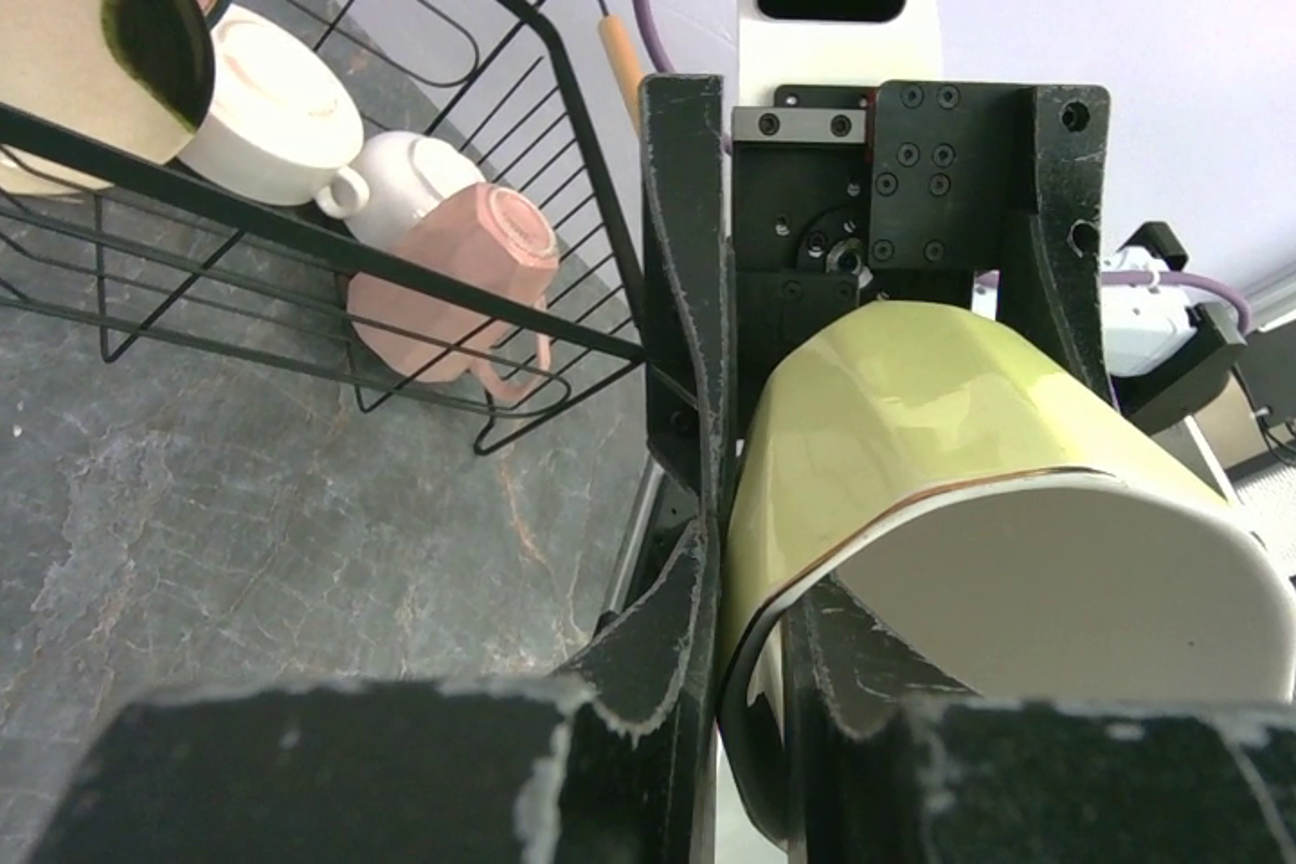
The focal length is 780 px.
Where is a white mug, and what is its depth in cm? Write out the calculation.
Position in the image: (411, 166)
Endpoints: (345, 219), (449, 144)
Apparent span = sqrt((449 - 345)^2 + (219 - 144)^2) = 128 px
Real span: about 8.6 cm
Distance = focal length * real span / apparent span = 780 * 8.6 / 128 = 52.4 cm
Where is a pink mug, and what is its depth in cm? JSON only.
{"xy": [485, 238], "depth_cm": 42.1}
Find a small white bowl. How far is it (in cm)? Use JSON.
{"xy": [278, 143], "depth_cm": 42.1}
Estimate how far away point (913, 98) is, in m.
0.208
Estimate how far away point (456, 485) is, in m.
0.496
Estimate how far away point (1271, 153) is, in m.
0.709
